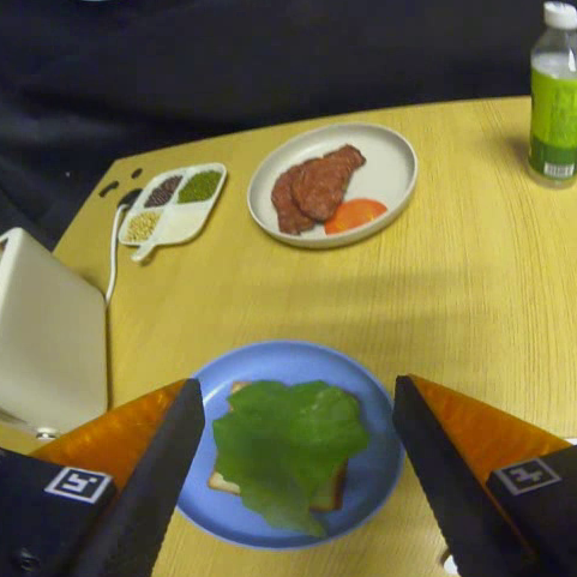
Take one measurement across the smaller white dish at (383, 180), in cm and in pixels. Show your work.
Physical size ~ 21.5 cm
Opposite edges: (249, 211), (416, 161)
Size in the image = sqrt((416 - 249)**2 + (211 - 161)**2) = 174 px
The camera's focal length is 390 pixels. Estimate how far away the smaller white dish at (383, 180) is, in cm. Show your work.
Distance = focal length * physical size / size in the image = 390 * 21.5 / 174 = 48.2 cm
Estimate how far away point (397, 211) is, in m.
0.40
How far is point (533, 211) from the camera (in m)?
0.36
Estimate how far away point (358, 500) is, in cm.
21.7
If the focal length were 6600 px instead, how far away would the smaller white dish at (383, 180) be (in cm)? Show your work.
Distance = focal length * physical size / size in the image = 6600 * 21.5 / 174 = 815.5 cm
